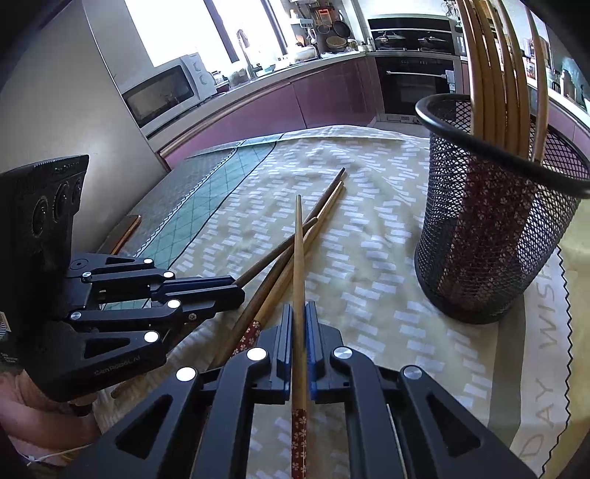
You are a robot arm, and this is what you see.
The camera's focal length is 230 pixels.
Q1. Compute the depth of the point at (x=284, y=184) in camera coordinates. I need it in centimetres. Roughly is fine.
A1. 23 cm

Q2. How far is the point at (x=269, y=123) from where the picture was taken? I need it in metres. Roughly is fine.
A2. 0.81 m

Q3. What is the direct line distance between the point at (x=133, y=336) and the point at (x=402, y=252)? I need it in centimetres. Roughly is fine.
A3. 16 cm

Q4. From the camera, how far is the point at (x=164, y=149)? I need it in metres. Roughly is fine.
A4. 0.51 m

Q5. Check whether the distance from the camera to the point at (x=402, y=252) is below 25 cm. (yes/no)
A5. yes

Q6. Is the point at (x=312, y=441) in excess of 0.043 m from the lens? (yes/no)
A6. yes

